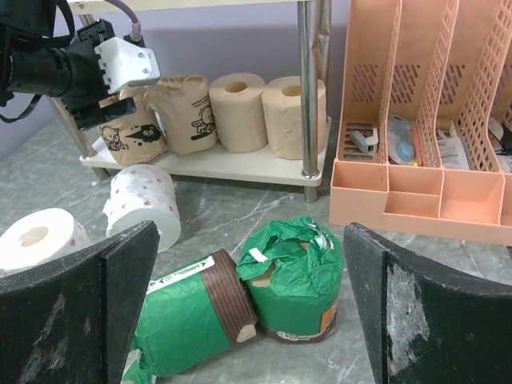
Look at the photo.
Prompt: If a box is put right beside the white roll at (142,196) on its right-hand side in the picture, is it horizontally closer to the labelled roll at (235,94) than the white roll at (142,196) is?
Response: yes

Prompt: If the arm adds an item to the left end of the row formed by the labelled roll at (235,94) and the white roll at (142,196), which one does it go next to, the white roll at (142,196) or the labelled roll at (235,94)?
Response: the white roll

